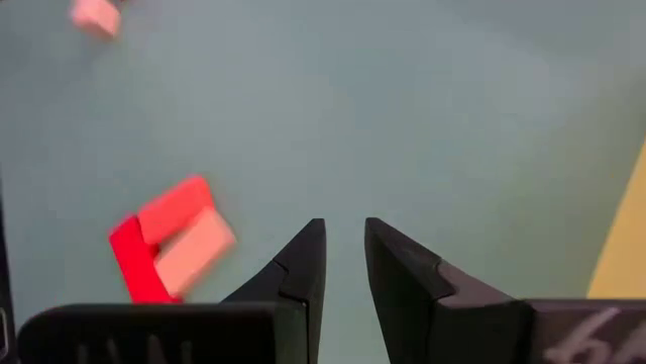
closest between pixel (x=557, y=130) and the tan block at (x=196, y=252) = pixel (x=557, y=130)
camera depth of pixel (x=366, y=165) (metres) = 0.229
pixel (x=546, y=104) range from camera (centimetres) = 20.0
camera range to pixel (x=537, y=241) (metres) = 0.184
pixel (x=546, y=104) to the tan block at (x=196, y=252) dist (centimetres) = 25.3
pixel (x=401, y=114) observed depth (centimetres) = 22.9
